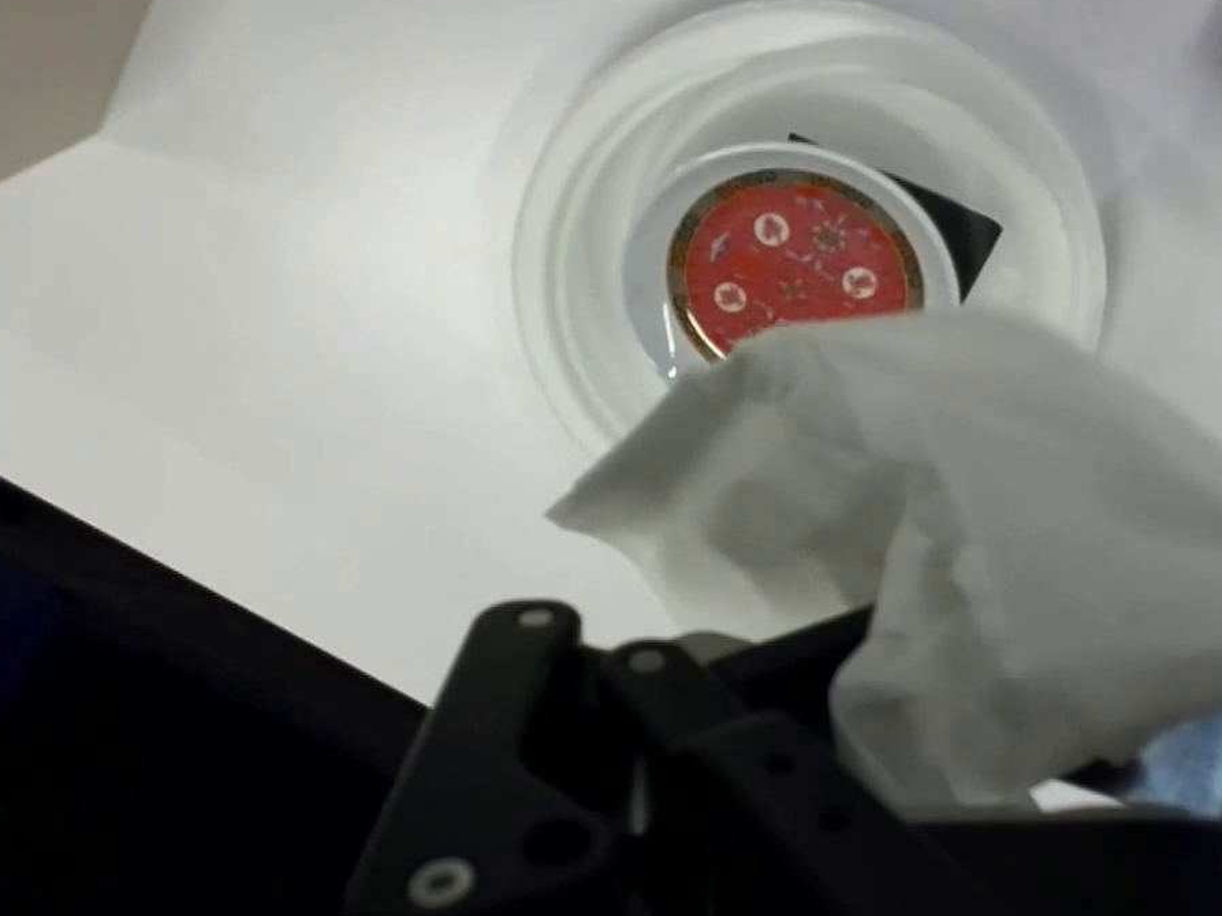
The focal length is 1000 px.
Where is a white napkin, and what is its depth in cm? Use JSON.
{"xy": [1017, 503], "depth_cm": 13.0}
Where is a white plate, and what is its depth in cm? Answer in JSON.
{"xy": [561, 231], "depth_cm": 26.6}
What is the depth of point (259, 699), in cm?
154.0
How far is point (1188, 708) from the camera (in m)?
0.11
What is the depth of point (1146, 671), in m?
0.11
